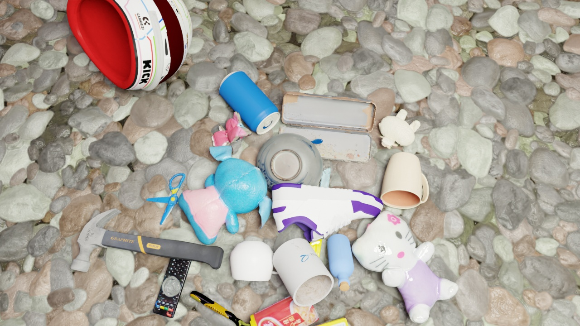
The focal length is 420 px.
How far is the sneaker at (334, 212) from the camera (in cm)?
85.3
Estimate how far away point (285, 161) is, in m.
0.872
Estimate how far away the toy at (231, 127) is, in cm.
95.9
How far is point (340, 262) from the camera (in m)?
0.795
